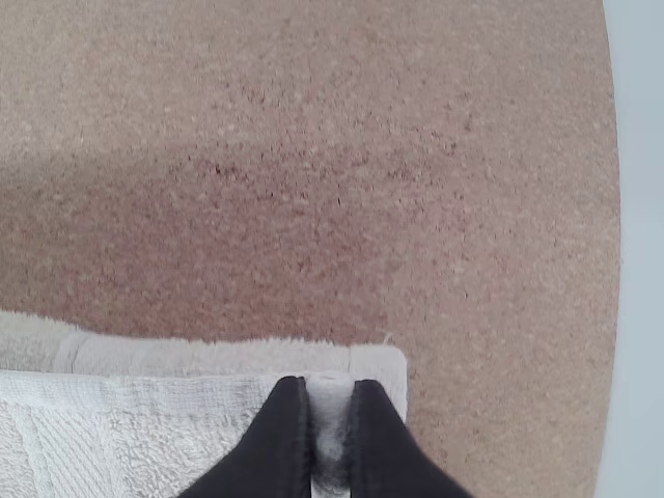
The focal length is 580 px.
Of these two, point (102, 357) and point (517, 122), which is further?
point (517, 122)

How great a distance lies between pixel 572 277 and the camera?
0.169 metres

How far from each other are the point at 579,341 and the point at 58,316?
0.163 metres

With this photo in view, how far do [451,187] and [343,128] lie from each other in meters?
0.036

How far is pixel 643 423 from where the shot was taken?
16.9 centimetres

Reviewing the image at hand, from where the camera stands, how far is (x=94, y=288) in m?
0.156

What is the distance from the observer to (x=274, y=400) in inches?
3.20

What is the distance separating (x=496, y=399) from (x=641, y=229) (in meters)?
0.080

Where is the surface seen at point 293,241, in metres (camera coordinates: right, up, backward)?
(-0.013, 0.006, -0.162)

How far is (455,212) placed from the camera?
6.56 inches

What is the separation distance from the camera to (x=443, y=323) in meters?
0.164

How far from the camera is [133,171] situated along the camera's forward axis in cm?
15.9

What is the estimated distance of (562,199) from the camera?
0.170 metres

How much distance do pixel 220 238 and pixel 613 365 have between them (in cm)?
13.2

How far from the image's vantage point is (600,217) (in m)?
0.171

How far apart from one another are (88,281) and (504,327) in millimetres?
126

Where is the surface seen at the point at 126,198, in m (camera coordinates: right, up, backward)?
(-0.063, 0.019, -0.159)

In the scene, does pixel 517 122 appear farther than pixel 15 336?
Yes

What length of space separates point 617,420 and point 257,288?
0.421 ft

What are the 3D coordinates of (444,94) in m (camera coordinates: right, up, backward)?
(0.033, 0.052, -0.169)
